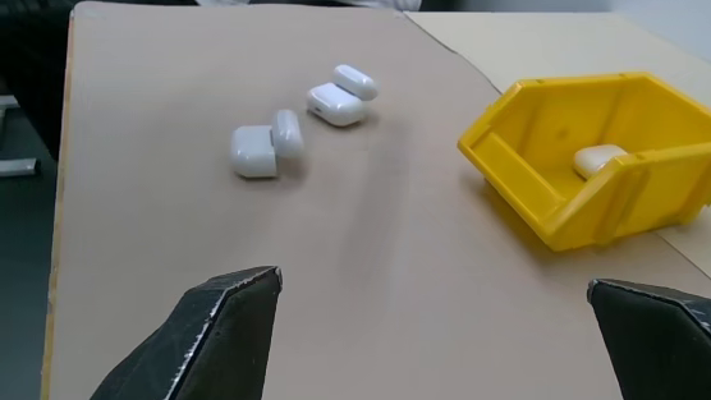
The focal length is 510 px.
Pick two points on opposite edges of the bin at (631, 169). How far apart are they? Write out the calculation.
Actual size ≈ 14.6 cm
Opposite edges: (548, 79), (682, 223)
Size in pixels = √((682 - 548)² + (223 - 79)²) = 197 px
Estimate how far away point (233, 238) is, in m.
0.304
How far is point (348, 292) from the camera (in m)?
0.284
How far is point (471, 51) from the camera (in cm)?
60.9
